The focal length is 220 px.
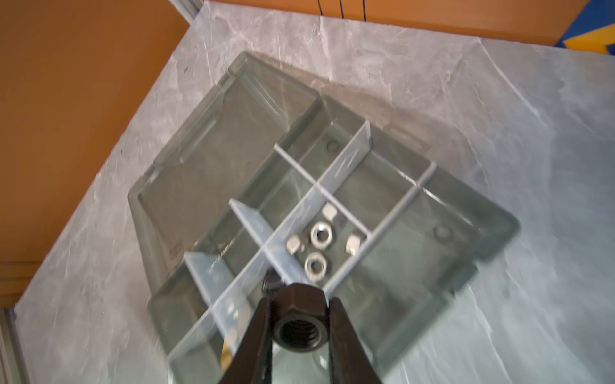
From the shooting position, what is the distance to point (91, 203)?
420 millimetres

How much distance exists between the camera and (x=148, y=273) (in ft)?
0.906

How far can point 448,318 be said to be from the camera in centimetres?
18.3

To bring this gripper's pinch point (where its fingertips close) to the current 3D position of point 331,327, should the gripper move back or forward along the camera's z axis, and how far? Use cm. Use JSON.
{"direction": "back", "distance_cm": 2.7}

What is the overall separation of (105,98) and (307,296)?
0.561 m

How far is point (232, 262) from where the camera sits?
270 mm

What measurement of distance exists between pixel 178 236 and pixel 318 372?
1.039 feet

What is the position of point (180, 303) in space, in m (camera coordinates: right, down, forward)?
(-0.150, 0.137, 0.269)

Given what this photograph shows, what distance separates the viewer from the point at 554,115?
194 millimetres

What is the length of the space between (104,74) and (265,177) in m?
0.423

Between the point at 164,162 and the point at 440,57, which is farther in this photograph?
the point at 164,162

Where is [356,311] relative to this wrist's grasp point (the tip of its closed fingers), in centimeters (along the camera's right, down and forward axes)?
(5.5, 6.2, 11.3)

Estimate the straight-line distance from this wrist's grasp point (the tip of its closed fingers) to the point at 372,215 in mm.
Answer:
153

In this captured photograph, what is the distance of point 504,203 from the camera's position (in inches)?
7.50

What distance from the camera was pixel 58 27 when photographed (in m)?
0.355

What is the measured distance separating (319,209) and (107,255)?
0.379 m

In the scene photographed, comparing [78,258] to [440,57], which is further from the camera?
[78,258]

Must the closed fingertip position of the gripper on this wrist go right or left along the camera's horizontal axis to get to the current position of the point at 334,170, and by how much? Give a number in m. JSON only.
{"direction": "right", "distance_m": 0.033}

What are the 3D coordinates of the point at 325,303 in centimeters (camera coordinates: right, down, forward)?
(0.9, 4.1, 8.0)

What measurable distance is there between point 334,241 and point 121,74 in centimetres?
52.0

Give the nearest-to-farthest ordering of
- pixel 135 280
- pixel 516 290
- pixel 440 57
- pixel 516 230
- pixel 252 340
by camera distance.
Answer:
1. pixel 252 340
2. pixel 516 230
3. pixel 516 290
4. pixel 440 57
5. pixel 135 280

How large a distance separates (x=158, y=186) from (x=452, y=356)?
426 mm

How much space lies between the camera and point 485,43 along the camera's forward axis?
0.233m

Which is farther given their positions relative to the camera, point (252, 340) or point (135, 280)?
point (135, 280)

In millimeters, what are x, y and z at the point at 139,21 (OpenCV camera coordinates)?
(-321, -307, 428)

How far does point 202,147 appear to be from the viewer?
34.6 centimetres

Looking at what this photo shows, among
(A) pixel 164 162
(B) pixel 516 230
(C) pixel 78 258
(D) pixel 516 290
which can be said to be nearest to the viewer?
(B) pixel 516 230
